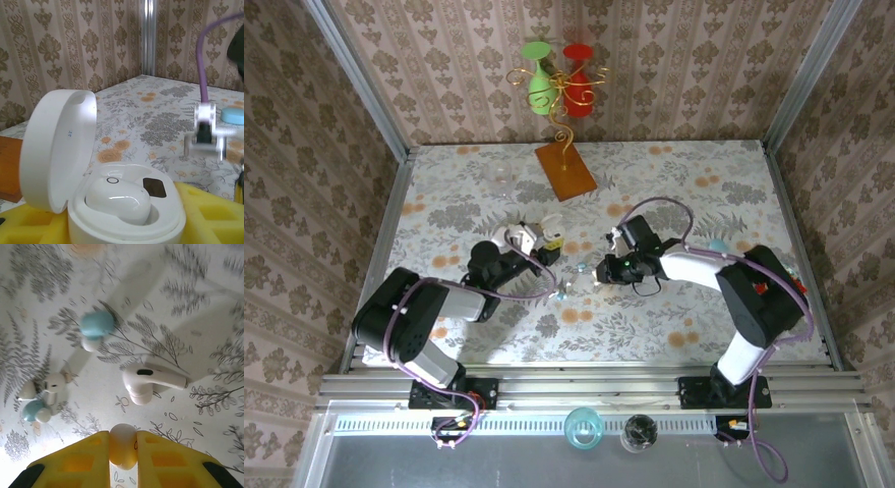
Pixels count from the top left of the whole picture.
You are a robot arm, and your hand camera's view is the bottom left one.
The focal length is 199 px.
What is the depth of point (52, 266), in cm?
14.3
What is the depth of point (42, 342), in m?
0.16
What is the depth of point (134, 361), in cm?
11.5
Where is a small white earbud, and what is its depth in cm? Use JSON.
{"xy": [122, 441], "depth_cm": 8.6}
